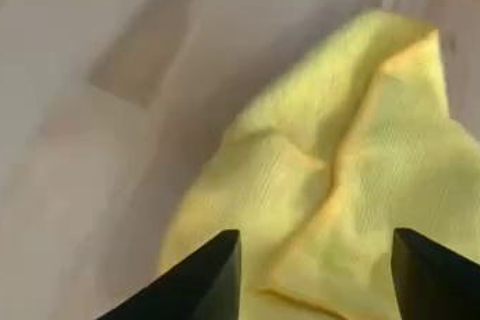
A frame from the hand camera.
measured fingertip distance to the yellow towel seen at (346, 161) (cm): 9.9
